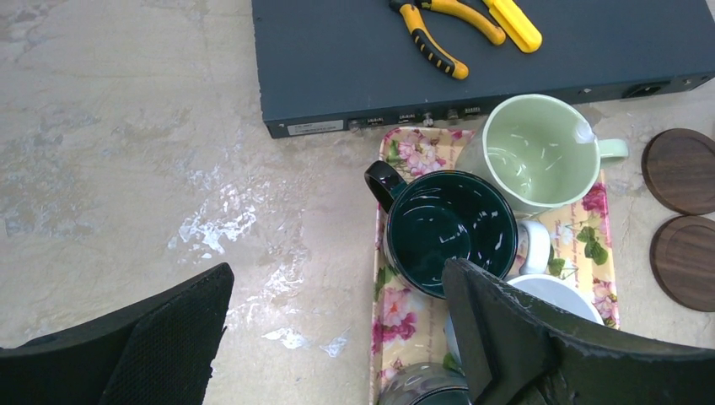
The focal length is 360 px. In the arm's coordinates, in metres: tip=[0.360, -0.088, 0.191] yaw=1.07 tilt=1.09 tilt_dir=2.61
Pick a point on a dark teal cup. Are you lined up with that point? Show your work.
Dark teal cup: at (450, 217)
Where the gripper would land if it went straight down: (342, 285)
Gap right in the picture: about 0.093 m
Gap up in the picture: about 0.057 m
Picture right, in the arm's axes = (cos(yaw), sin(yaw)) = (cos(1.07), sin(1.07)) = (0.480, 0.877)
Picture up, in the arm's axes = (-sin(yaw), cos(yaw)) = (-0.877, 0.480)
Move = gap right * picture right + gap up * picture up = 0.093 * (0.480, 0.877) + 0.057 * (-0.877, 0.480) = (-0.005, 0.109) m
New position = tip + move = (0.360, -0.088) + (-0.005, 0.109) = (0.355, 0.021) m
Length of the move = sqrt((-0.005)^2 + 0.109^2) = 0.109 m
Lined up (within 0.02 m)? 0.109 >= 0.02, so no
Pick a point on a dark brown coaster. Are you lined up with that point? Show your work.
Dark brown coaster: at (679, 153)
Where the gripper would land if it went straight down: (342, 285)
Gap right in the picture: about 0.334 m
Gap up in the picture: about 0.128 m
Picture right, in the arm's axes = (cos(yaw), sin(yaw)) = (cos(1.07), sin(1.07)) = (0.480, 0.877)
Picture up, in the arm's axes = (-sin(yaw), cos(yaw)) = (-0.877, 0.480)
Move = gap right * picture right + gap up * picture up = 0.334 * (0.480, 0.877) + 0.128 * (-0.877, 0.480) = (0.048, 0.354) m
New position = tip + move = (0.360, -0.088) + (0.048, 0.354) = (0.408, 0.266) m
Length of the move = sqrt(0.048^2 + 0.354^2) = 0.357 m
Lined up (within 0.02 m)? 0.357 >= 0.02, so no
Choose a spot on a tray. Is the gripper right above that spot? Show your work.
Tray: at (421, 151)
Where the gripper would land if it went straight down: (342, 285)
Gap right in the picture: about 0.073 m
Gap up in the picture: about 0.124 m
Picture right, in the arm's axes = (cos(yaw), sin(yaw)) = (cos(1.07), sin(1.07)) = (0.480, 0.877)
Picture up, in the arm's axes = (-sin(yaw), cos(yaw)) = (-0.877, 0.480)
Move = gap right * picture right + gap up * picture up = 0.073 * (0.480, 0.877) + 0.124 * (-0.877, 0.480) = (-0.074, 0.124) m
New position = tip + move = (0.360, -0.088) + (-0.074, 0.124) = (0.286, 0.036) m
Length of the move = sqrt((-0.074)^2 + 0.124^2) = 0.144 m
Lined up (within 0.02 m)? 0.144 >= 0.02, so no
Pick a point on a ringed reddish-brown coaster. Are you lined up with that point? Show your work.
Ringed reddish-brown coaster: at (684, 240)
Where the gripper would land if it went straight down: (342, 285)
Gap right in the picture: about 0.323 m
Gap up in the picture: about 0.042 m
Picture right, in the arm's axes = (cos(yaw), sin(yaw)) = (cos(1.07), sin(1.07)) = (0.480, 0.877)
Picture up, in the arm's axes = (-sin(yaw), cos(yaw)) = (-0.877, 0.480)
Move = gap right * picture right + gap up * picture up = 0.323 * (0.480, 0.877) + 0.042 * (-0.877, 0.480) = (0.118, 0.303) m
New position = tip + move = (0.360, -0.088) + (0.118, 0.303) = (0.478, 0.215) m
Length of the move = sqrt(0.118^2 + 0.303^2) = 0.325 m
Lined up (within 0.02 m)? 0.325 >= 0.02, so no
